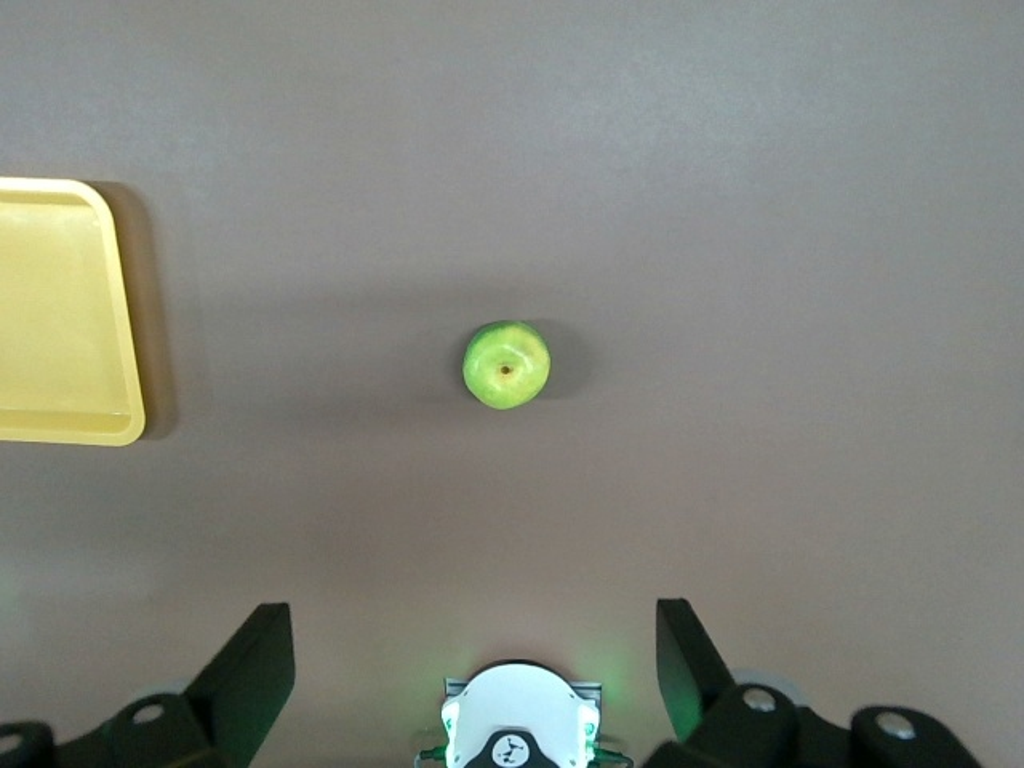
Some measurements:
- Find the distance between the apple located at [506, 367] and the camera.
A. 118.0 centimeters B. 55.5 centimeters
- B. 55.5 centimeters
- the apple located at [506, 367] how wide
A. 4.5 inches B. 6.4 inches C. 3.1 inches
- C. 3.1 inches
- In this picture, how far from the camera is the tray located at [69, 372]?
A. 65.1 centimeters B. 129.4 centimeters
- A. 65.1 centimeters
